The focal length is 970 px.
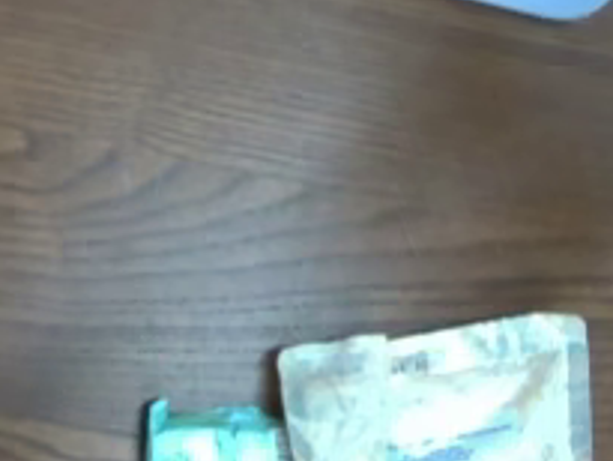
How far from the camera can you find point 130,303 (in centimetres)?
42.2

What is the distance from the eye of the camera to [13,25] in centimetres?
42.5

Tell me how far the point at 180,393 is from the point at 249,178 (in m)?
0.102

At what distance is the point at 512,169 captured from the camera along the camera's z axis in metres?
0.479

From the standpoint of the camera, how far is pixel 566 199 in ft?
1.590

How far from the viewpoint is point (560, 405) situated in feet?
1.446

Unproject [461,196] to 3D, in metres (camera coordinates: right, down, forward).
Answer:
(0.072, -0.016, 0.471)

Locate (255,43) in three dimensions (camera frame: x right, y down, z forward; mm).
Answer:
(-25, -87, 454)

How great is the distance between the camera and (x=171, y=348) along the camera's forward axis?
424 mm

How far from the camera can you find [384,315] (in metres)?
0.452

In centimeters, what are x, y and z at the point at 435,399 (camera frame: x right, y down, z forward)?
(5.5, 7.4, 43.2)

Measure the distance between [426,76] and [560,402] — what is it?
16.3 centimetres

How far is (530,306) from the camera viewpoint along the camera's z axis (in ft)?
1.548

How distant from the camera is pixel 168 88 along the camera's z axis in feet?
1.443

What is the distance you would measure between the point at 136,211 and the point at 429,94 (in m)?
0.152

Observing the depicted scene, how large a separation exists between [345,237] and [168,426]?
11.9 cm
